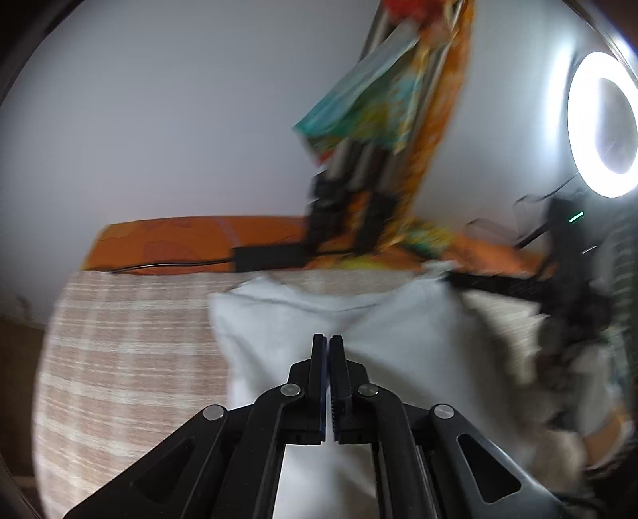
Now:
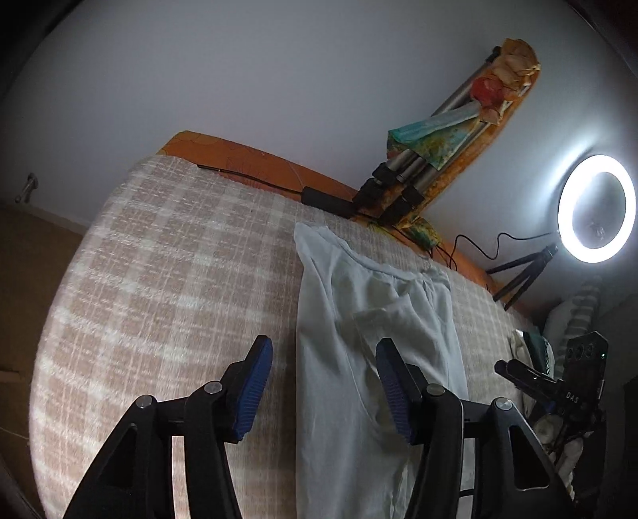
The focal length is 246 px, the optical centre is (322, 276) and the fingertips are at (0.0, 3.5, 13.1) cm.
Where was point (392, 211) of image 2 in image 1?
[367, 231]
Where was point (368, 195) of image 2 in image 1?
[321, 226]
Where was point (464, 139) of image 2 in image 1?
[415, 89]
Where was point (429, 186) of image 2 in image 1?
[401, 179]
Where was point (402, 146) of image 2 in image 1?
[329, 139]
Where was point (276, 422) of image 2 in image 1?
out of view
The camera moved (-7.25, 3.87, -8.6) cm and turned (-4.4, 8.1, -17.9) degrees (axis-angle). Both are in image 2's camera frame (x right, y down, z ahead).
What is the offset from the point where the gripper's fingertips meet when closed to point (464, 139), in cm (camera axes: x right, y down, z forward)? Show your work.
Same point in image 1: (415, 89)
Lens distortion: too large to triangulate
Estimated depth ≈ 20.3 cm
Right of the camera ≈ 15.4 cm
Down from the camera ≈ -14.8 cm
From the fingertips = (right, down, depth) - fingertips = (15.4, -14.8, 20.3) - (0.0, 3.5, 13.1) = (15.4, -18.3, 7.2) cm
If I closed now, would that point be between the fingertips? no
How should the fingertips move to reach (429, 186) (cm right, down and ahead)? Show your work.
Same point in image 1: (401, 179)
Lens distortion: too large to triangulate
Estimated depth ≈ 27.9 cm
Right of the camera ≈ 13.7 cm
Down from the camera ≈ -11.5 cm
From the fingertips = (right, down, depth) - fingertips = (13.7, -11.5, 27.9) - (0.0, 3.5, 13.1) = (13.7, -15.0, 14.8) cm
If I closed now, would that point be between the fingertips? no
